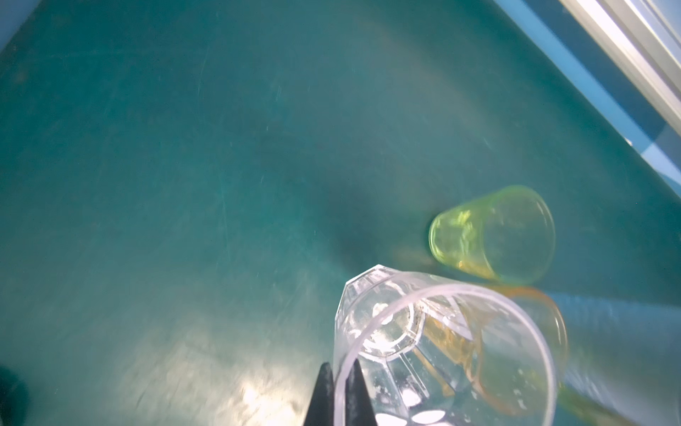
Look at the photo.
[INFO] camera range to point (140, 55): 0.19 metres
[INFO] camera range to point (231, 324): 0.21 metres
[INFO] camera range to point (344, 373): 0.09 metres
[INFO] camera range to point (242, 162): 0.21 metres
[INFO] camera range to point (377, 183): 0.24 metres
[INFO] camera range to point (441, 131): 0.26 metres
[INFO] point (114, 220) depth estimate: 0.19 metres
